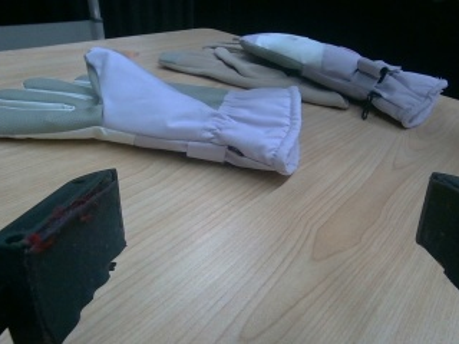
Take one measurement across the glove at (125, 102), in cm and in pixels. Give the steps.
Physical size ≈ 22.1 cm
Opposite edges: (25, 90), (300, 125)
Size in the image = √((300 - 25)² + (125 - 90)²) = 277 px
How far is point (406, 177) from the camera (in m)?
0.242
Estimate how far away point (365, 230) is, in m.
0.189
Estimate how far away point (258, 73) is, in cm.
38.6
